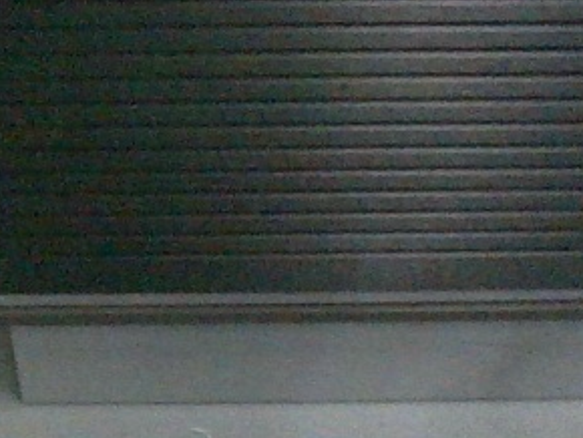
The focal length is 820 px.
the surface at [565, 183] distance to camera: 80.0 centimetres
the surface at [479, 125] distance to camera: 76.4 centimetres
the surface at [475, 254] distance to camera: 82.3 centimetres
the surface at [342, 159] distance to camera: 76.7 centimetres
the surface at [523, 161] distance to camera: 78.2 centimetres
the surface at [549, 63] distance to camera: 74.7 centimetres
